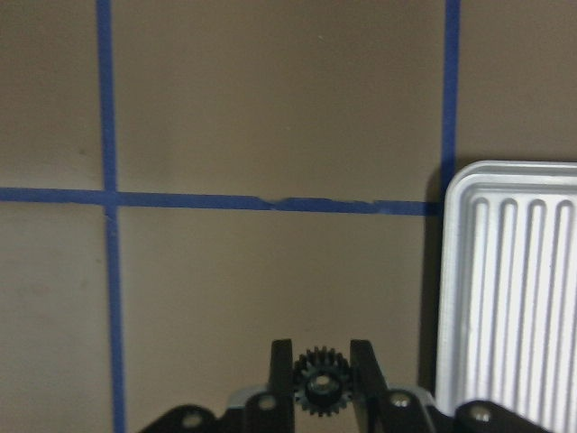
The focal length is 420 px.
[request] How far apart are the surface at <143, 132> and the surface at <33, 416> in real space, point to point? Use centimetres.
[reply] It's about 23.5 centimetres.
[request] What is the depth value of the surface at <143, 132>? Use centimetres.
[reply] 29.4 centimetres, roughly.
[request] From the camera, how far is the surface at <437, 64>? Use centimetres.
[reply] The surface at <437, 64> sits about 28.6 centimetres away.
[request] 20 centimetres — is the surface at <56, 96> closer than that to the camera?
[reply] nope
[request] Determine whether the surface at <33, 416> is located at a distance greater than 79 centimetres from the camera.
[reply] nope
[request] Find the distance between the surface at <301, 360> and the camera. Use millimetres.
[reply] The camera is 154 millimetres from the surface at <301, 360>.
